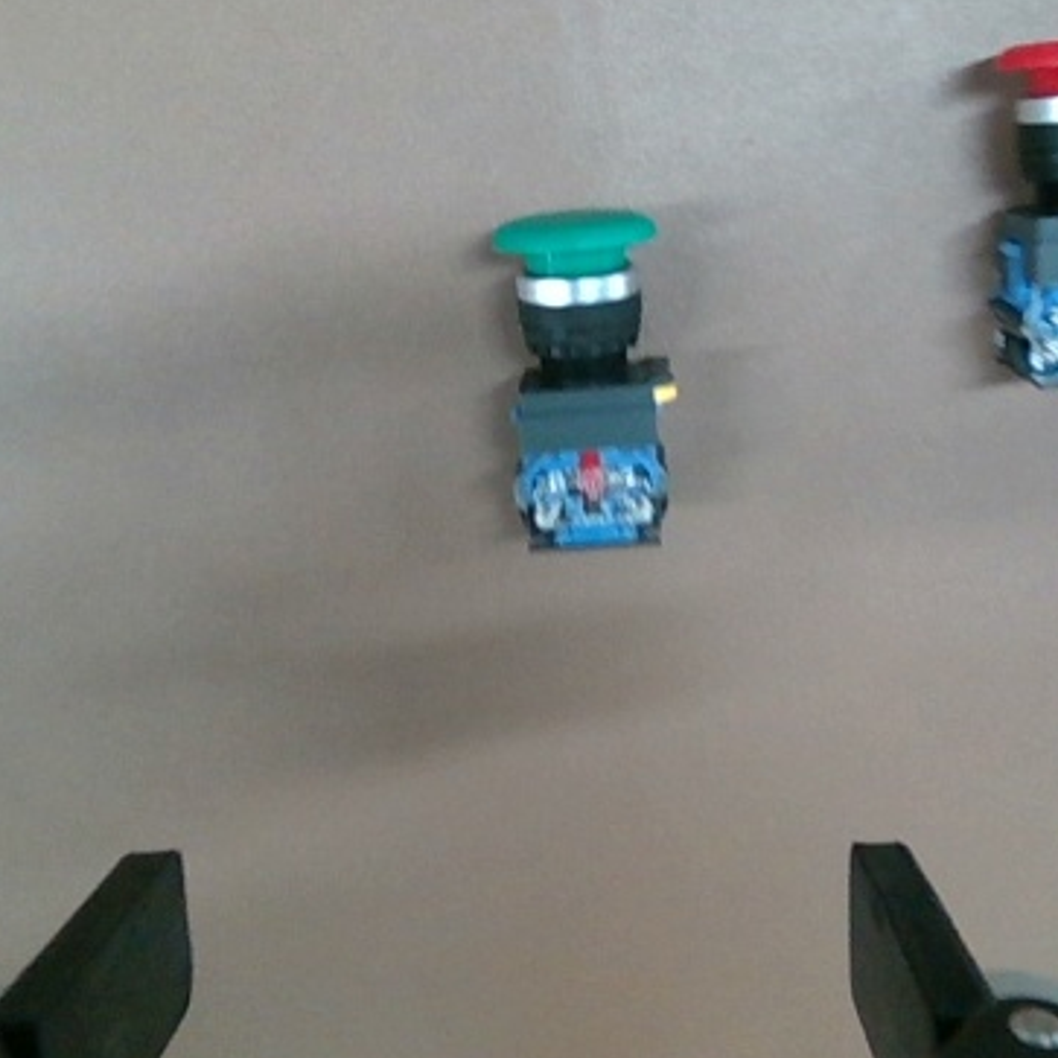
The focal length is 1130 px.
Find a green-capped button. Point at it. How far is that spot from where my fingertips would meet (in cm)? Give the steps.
Where the fingertips would meet: pixel (518, 867), depth ≈ 16.4 cm
Green-capped button: pixel (581, 240), depth ≈ 24.8 cm
Ahead = object depth − fingertip depth = 24.8 − 16.4 = 8.4 cm
Right of the fingertips ≈ 0.8 cm
Down from the fingertips ≈ -10.7 cm
Total distance = √(ahead² + right² + down²) = √(8.4² + 0.8² + (-10.7)²) = 13.6 cm
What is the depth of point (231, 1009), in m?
0.335
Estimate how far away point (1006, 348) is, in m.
0.278
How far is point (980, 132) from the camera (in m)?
0.273
